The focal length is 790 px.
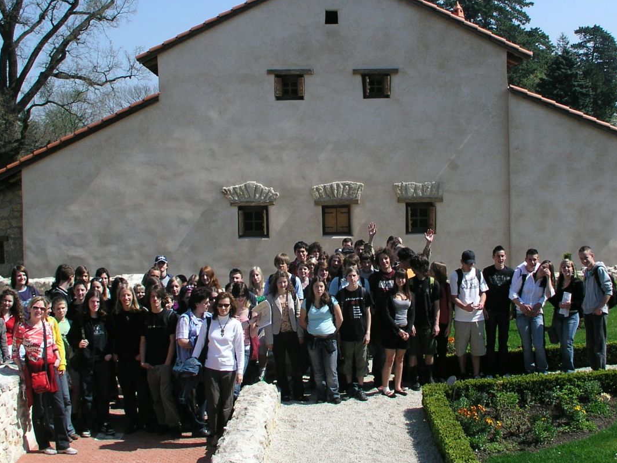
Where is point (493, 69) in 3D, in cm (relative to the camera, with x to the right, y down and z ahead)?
(416, -366, 1795)

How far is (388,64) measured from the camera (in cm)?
1802

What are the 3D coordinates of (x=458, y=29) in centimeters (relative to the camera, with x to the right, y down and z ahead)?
(338, -455, 1799)

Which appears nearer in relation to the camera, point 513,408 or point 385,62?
point 513,408

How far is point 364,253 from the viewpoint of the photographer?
40.7 feet

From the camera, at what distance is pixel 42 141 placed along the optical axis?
41.9 meters

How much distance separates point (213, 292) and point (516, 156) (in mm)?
9975

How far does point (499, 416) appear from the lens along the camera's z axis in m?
9.51

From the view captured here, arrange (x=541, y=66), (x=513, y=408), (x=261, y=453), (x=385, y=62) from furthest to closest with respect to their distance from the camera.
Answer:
(x=541, y=66) → (x=385, y=62) → (x=513, y=408) → (x=261, y=453)

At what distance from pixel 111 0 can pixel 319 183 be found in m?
23.1

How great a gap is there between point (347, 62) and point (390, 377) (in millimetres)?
8816

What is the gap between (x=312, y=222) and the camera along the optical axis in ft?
59.9

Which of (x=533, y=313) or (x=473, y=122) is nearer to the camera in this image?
(x=533, y=313)

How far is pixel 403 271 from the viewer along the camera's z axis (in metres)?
10.9

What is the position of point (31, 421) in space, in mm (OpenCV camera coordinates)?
(-3448, 2367, 9793)

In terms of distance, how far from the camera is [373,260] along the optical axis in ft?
41.5

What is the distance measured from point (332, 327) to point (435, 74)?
9261mm

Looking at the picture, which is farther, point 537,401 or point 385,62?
point 385,62

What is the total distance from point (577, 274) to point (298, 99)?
23.9 ft

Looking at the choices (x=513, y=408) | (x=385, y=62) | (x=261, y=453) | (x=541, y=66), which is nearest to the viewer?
(x=261, y=453)

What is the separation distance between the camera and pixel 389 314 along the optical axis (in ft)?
35.2

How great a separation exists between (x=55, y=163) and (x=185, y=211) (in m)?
3.17

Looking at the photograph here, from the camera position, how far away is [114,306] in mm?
10201
